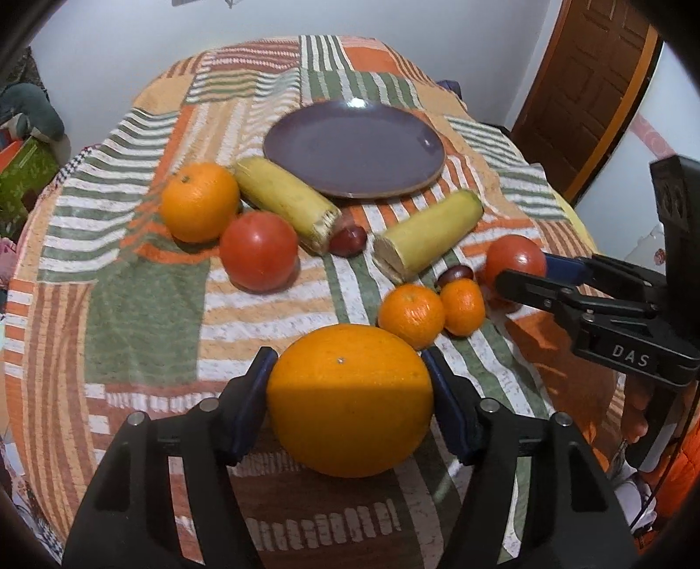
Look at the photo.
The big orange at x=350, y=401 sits 3.1 inches from the camera.
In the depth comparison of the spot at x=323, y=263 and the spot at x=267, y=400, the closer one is the spot at x=267, y=400.
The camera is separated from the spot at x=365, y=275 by 7.0 inches.
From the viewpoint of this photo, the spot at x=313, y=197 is 7.1 inches away.
